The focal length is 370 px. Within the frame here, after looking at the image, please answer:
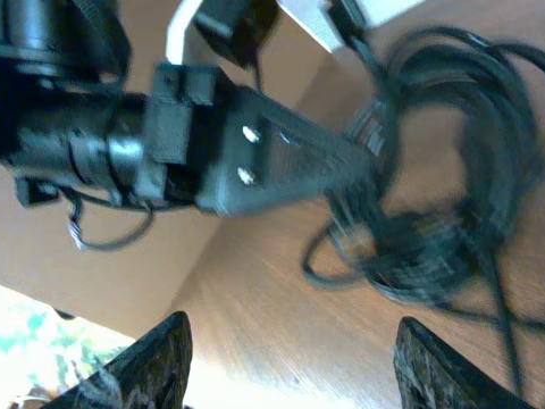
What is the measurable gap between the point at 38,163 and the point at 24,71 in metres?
0.05

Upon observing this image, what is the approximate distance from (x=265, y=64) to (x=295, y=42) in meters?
0.10

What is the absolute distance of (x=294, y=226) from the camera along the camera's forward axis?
0.55m

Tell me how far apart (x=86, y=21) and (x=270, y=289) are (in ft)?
1.26

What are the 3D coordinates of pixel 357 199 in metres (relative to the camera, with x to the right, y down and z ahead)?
(0.043, -0.003, 0.185)

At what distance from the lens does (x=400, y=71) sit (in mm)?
164

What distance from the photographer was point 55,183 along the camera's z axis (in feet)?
0.71

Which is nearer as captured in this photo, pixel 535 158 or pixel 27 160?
pixel 535 158

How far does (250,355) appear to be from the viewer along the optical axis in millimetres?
458

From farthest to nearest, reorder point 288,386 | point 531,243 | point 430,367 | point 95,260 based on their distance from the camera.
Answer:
point 95,260
point 288,386
point 531,243
point 430,367

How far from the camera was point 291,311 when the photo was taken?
1.430ft

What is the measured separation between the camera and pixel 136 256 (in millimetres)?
799

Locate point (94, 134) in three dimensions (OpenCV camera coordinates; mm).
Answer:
(-89, -35, 191)

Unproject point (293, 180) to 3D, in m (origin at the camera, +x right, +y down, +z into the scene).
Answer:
(0.011, -0.012, 0.186)

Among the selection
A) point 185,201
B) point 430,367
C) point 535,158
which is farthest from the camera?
point 185,201

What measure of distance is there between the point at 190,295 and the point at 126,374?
72.5cm

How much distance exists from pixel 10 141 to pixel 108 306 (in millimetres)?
670

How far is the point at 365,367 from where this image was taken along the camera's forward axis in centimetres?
30.2

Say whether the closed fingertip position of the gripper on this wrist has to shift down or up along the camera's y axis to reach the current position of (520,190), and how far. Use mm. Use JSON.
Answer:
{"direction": "up", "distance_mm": 39}

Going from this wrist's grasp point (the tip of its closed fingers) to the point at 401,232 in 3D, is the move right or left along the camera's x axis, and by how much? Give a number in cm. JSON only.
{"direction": "right", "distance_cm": 5.0}

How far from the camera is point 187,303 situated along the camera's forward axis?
0.75m

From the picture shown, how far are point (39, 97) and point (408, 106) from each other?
0.638ft

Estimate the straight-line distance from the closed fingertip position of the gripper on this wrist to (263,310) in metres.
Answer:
0.41

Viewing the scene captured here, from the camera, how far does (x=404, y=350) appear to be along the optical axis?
0.09 metres

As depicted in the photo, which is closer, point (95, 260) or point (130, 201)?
point (130, 201)

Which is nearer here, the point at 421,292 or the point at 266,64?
the point at 421,292

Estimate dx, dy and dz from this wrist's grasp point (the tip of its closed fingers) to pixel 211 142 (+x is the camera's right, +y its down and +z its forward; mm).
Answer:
(-35, -64, 86)
